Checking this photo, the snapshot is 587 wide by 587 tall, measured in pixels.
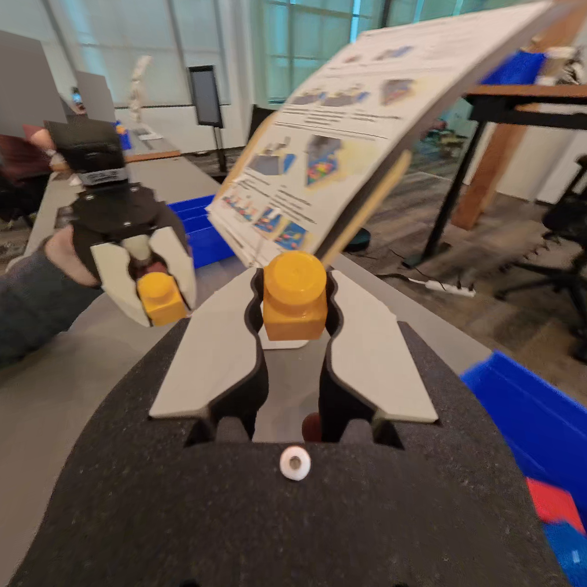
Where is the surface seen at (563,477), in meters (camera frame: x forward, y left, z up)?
(0.279, -0.306, -0.209)

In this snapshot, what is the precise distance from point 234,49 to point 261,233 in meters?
5.76

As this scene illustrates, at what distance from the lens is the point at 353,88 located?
0.35 m

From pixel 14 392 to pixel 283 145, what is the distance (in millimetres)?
563

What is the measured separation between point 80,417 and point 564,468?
1.996 feet

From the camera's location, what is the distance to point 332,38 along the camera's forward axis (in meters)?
4.85

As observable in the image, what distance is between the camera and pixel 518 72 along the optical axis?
1077 millimetres

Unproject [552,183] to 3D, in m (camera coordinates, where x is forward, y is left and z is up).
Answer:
(2.716, -2.854, 1.209)

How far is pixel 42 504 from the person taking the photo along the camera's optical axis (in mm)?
274

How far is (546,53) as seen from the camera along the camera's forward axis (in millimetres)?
1055

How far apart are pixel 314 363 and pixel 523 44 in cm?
45.5

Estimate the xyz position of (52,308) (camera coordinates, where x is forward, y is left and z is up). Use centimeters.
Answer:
(36.9, 36.1, -2.3)

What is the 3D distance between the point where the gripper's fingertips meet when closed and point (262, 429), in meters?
0.28

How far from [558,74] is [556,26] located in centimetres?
92.0

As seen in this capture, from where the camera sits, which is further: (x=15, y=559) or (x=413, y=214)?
(x=413, y=214)

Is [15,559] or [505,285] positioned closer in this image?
[15,559]

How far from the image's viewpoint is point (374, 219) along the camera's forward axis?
8.436ft

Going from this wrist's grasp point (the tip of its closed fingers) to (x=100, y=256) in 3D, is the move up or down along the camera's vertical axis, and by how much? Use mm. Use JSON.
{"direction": "up", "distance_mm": 25}

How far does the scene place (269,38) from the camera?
433.8 cm

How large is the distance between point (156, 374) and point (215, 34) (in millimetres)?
5988

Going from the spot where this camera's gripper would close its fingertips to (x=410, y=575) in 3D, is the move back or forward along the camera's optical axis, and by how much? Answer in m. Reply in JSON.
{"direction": "back", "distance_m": 0.106}

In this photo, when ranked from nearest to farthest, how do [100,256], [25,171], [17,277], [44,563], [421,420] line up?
[44,563]
[421,420]
[100,256]
[17,277]
[25,171]

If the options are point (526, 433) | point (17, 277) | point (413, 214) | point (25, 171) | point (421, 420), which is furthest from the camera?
point (413, 214)

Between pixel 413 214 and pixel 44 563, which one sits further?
pixel 413 214

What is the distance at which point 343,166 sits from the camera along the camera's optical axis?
0.29m

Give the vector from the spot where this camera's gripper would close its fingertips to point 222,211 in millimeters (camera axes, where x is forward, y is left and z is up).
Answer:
(288, 125, 134)

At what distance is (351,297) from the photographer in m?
0.10
